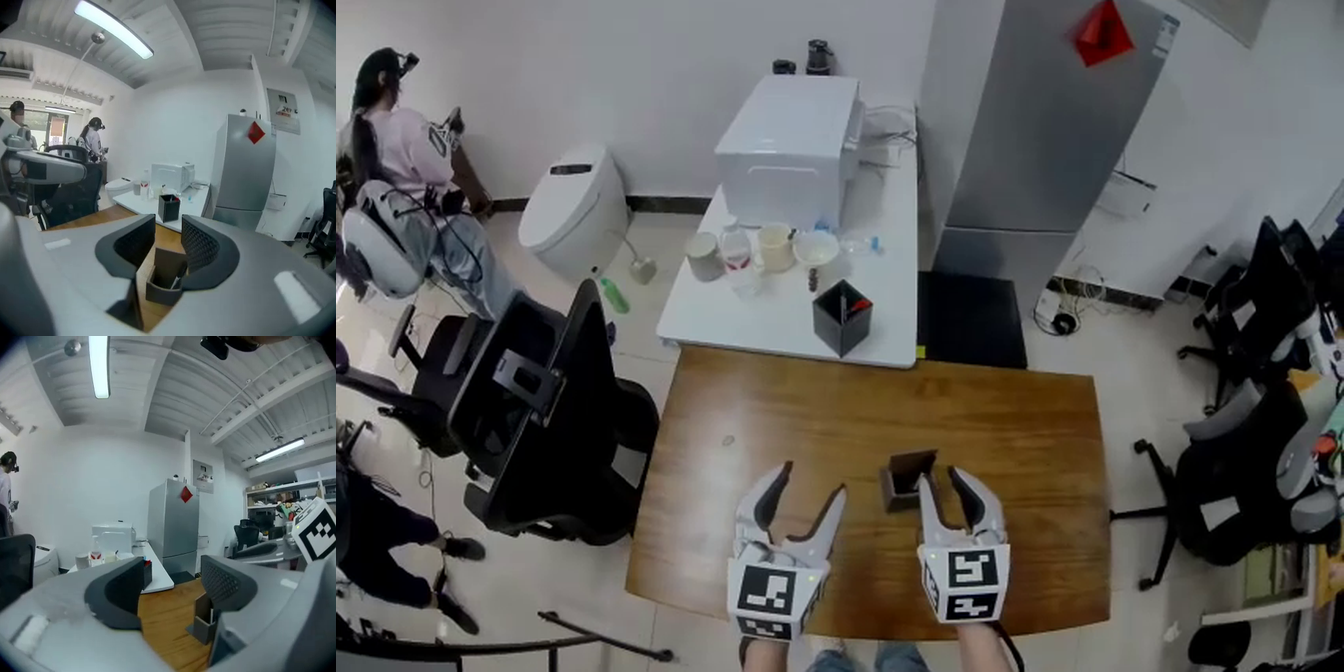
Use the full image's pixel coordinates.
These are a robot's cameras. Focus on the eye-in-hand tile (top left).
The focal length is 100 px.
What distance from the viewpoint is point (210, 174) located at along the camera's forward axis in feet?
4.46

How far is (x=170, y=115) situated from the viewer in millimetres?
1605

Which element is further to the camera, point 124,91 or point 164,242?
point 124,91

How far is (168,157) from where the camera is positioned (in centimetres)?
167.0

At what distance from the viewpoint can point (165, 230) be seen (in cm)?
43.1

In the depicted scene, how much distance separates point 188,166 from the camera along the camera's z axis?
2.952ft

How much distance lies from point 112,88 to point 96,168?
2963mm

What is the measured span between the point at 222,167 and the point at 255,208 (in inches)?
20.97

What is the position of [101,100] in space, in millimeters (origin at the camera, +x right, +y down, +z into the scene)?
(-2389, -2410, 2743)

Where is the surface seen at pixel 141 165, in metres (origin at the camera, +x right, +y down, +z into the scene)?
(-0.543, -0.047, 1.983)

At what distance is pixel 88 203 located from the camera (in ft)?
1.94

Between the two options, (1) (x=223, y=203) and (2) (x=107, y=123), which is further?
(2) (x=107, y=123)

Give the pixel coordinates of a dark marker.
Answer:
(177,277)

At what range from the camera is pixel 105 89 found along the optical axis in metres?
2.15

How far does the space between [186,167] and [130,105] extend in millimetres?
2187

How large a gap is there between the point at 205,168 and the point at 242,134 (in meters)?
0.76

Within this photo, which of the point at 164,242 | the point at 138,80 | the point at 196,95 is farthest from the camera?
the point at 138,80

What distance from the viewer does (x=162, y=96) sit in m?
1.65
